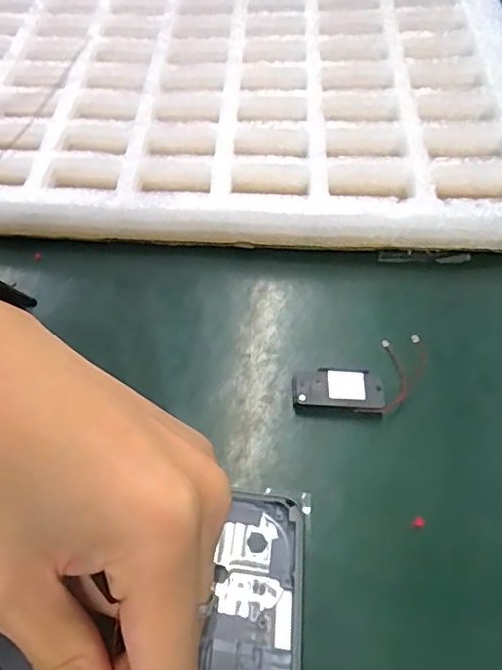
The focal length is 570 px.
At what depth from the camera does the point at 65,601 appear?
0.548 feet

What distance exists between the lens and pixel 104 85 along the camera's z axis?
1.270 ft

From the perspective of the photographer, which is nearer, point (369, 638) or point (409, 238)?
point (369, 638)

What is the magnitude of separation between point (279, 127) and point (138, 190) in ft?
0.337

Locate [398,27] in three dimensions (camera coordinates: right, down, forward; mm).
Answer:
(103, -222, 424)

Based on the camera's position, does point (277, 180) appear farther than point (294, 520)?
Yes

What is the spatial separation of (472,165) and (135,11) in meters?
0.292

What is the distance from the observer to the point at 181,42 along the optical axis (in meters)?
0.424

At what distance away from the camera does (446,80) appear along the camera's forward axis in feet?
1.256

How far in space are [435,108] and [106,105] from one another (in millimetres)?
212

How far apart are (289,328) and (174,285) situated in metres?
0.069

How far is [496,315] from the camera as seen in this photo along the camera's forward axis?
316mm

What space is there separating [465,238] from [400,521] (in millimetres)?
155

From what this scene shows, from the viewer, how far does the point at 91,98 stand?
1.240 feet

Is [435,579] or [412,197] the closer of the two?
[435,579]

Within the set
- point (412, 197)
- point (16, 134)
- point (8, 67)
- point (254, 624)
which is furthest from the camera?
point (8, 67)

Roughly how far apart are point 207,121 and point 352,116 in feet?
0.301

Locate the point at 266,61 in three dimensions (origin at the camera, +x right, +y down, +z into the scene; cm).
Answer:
(0.9, -19.5, 40.6)

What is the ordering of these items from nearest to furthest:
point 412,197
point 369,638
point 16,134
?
1. point 369,638
2. point 412,197
3. point 16,134

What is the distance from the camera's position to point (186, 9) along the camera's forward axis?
450 mm

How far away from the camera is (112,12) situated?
444mm

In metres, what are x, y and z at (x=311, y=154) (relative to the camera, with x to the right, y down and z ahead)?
(0.034, -0.109, 0.347)

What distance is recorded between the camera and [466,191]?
0.327 meters
